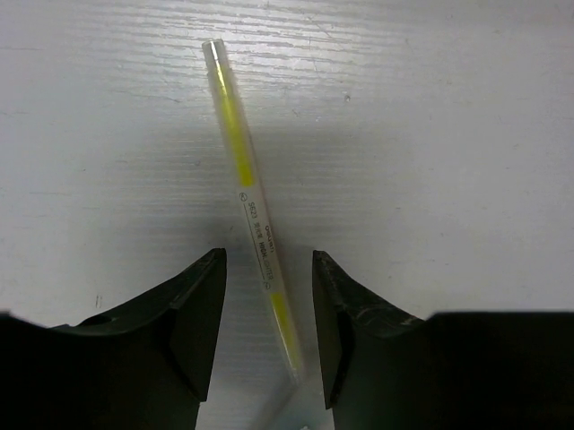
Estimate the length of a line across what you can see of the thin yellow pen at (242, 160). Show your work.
Real span: about 15.4 cm
Edges: (211, 40), (298, 375)
Apparent span = sqrt((298 - 211)^2 + (375 - 40)^2) = 346 px
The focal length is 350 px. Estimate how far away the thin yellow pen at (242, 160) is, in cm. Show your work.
Distance = focal length * real span / apparent span = 350 * 15.4 / 346 = 15.6 cm
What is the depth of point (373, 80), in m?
0.137
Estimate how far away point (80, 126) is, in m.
0.135
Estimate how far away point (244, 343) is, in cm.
16.7
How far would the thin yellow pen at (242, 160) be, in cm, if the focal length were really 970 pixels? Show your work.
Distance = focal length * real span / apparent span = 970 * 15.4 / 346 = 43.2 cm
